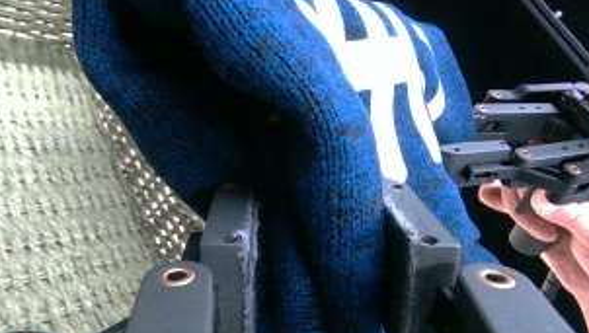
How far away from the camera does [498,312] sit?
0.201ft

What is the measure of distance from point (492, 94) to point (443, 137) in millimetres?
66

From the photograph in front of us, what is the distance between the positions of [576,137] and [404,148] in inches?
5.85

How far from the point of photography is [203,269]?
70 mm

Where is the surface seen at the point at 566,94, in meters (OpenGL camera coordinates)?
(0.162, 0.043, -0.261)

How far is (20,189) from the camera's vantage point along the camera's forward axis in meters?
0.28

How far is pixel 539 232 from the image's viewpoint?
0.28 m

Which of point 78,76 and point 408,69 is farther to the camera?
point 78,76

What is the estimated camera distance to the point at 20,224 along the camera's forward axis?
0.26 m

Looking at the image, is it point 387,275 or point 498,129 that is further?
point 498,129

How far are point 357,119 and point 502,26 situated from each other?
5.295ft

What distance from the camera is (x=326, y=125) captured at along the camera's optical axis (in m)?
0.08

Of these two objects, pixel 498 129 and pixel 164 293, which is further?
pixel 498 129

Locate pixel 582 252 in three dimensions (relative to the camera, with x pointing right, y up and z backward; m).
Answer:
(0.183, -0.055, -0.275)

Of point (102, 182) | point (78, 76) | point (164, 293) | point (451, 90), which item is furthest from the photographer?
point (78, 76)

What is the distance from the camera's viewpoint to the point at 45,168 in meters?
0.30

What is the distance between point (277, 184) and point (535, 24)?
63.08 inches

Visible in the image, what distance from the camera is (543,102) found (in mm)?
269

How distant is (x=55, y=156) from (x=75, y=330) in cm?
13.2

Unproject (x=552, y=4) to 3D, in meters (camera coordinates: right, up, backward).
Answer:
(0.822, 0.515, -1.405)

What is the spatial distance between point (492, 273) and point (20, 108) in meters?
0.35

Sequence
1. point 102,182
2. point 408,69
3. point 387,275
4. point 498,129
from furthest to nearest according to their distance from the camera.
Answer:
point 102,182 → point 498,129 → point 408,69 → point 387,275

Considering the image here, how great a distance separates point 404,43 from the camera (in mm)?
170
